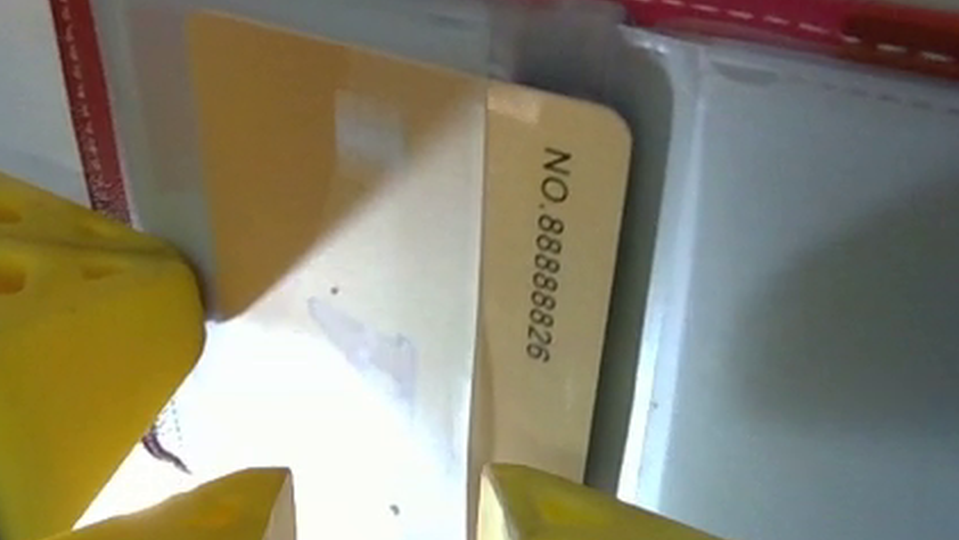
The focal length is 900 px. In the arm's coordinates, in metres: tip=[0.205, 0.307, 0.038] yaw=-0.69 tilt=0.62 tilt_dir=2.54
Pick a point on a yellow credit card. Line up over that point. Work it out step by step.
Yellow credit card: pixel (333, 215)
Where the gripper would land: (467, 422)
Gap right in the picture ~ -0.019 m
Gap up in the picture ~ 0.022 m
Picture right, in the arm's axes = (cos(yaw), sin(yaw)) = (cos(-0.69), sin(-0.69)) = (0.771, -0.637)
Picture up, in the arm's axes = (-sin(yaw), cos(yaw)) = (0.637, 0.771)
Move = gap right * picture right + gap up * picture up = -0.019 * (0.771, -0.637) + 0.022 * (0.637, 0.771) = (-0.001, 0.029) m
Goal = tip + move = (0.205, 0.307) + (-0.001, 0.029) = (0.204, 0.336) m
Distance to move = sqrt((-0.001)**2 + 0.029**2) = 0.029 m
Lined up before moving (within 0.02 m)? 0.029 >= 0.02, so no
